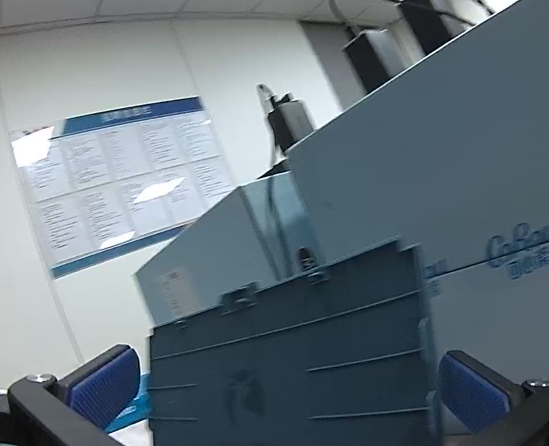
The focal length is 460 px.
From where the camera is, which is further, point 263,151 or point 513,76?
point 263,151

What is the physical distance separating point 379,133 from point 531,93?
112 mm

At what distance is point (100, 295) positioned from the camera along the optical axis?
199.9 cm

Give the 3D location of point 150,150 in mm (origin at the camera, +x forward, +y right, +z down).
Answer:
(2363, -653, -382)

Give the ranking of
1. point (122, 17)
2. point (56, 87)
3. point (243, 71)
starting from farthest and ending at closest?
1. point (243, 71)
2. point (122, 17)
3. point (56, 87)

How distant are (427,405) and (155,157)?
2.37 m

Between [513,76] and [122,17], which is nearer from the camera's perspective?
[513,76]

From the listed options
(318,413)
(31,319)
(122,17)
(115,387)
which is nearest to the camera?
(115,387)

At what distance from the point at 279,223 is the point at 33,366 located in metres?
1.76

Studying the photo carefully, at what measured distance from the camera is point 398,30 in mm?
4001

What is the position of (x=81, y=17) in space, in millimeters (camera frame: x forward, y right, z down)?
(2261, -1089, -1157)

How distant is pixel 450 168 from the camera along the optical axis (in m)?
0.28

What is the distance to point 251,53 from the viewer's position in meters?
2.98

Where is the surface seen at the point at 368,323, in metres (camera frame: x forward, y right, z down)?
(0.153, 0.032, 0.034)

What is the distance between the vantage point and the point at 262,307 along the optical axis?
20.0 cm

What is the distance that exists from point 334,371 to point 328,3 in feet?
11.77

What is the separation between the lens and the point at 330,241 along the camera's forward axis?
36.8 centimetres

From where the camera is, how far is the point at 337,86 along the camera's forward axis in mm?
3395

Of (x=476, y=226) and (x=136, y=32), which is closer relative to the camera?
(x=476, y=226)

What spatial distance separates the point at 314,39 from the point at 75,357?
282.2 cm

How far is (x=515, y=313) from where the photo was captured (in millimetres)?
261

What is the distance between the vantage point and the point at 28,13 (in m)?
2.00

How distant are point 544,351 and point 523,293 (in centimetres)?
4.2
